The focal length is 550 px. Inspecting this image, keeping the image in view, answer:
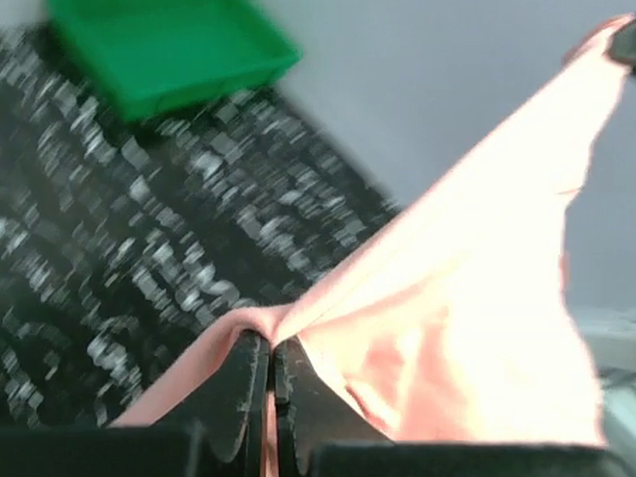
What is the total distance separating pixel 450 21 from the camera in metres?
0.867

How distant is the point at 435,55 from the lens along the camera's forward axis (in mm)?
901

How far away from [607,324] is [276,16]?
0.783 meters

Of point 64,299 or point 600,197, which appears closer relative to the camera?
point 64,299

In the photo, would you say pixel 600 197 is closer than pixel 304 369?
No

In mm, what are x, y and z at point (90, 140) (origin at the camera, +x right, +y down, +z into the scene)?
(-323, -140, 763)

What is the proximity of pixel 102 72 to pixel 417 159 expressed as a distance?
0.540 m

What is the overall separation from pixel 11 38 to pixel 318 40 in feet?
1.669

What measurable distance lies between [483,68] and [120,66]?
0.567m

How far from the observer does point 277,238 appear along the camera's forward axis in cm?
81.0

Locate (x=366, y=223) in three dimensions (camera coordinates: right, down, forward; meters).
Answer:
(0.078, -0.024, 0.911)

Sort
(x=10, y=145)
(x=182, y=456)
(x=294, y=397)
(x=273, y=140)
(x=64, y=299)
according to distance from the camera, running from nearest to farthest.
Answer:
(x=182, y=456) → (x=294, y=397) → (x=64, y=299) → (x=10, y=145) → (x=273, y=140)

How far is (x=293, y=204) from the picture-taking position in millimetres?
863

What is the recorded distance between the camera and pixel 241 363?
10.7 centimetres

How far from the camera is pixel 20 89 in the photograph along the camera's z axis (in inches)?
29.85

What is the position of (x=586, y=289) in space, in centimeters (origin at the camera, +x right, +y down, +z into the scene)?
(44.4, 8.5, 93.6)

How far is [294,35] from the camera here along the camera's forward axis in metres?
1.039

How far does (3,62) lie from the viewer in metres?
0.772

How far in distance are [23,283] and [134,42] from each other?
48.8 centimetres

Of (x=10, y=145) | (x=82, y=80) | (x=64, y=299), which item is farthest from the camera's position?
(x=82, y=80)

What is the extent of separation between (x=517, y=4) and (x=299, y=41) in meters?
0.394

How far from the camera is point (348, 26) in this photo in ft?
3.178

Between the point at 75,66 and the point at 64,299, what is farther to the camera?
the point at 75,66
